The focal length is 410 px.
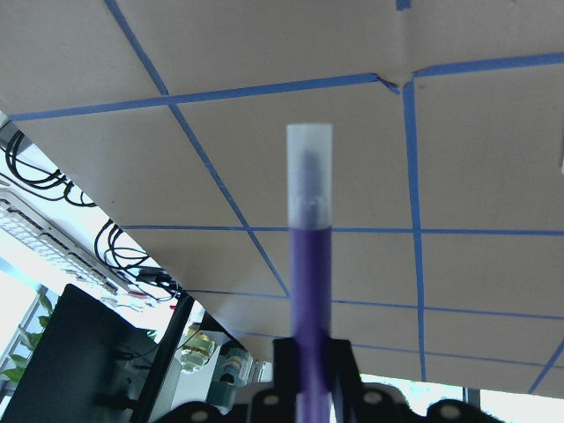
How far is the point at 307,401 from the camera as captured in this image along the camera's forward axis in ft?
0.492

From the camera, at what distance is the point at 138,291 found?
1139 millimetres

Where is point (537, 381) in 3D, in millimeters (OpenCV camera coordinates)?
(550, 371, 885)

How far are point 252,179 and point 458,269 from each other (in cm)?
32.3

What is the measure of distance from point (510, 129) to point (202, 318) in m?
0.933

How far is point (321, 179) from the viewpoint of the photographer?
0.459 feet

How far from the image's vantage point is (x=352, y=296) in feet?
2.392

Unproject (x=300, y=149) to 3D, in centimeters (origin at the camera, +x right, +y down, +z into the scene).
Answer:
(0.5, -2.1, 13.8)

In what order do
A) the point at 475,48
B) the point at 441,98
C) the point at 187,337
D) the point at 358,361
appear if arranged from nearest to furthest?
the point at 475,48
the point at 441,98
the point at 358,361
the point at 187,337

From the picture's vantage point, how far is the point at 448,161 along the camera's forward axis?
16.51 inches

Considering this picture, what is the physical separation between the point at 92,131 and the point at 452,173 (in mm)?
420

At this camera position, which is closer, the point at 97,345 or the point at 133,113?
the point at 133,113

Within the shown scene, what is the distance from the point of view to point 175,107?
1.426 feet

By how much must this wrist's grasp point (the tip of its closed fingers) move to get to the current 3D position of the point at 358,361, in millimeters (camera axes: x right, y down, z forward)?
(173, 323, 874)

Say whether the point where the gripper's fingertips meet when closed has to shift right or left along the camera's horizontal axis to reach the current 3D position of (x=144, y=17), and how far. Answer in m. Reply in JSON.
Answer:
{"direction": "left", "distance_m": 0.134}

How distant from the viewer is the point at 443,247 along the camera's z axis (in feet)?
1.788

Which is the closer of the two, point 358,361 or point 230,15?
point 230,15

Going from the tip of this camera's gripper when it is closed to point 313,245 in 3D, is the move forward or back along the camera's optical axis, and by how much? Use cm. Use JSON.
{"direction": "back", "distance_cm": 1.9}

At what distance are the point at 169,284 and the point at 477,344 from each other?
705 mm

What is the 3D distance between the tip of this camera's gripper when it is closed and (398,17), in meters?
0.265

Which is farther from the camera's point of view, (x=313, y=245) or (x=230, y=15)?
(x=230, y=15)

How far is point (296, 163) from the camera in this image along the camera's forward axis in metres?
0.140

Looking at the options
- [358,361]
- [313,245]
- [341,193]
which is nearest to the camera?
[313,245]

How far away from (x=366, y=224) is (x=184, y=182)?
0.812ft

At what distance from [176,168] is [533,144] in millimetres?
399

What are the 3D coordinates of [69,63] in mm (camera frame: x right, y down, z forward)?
(-220, -151, 414)

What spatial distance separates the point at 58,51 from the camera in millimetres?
403
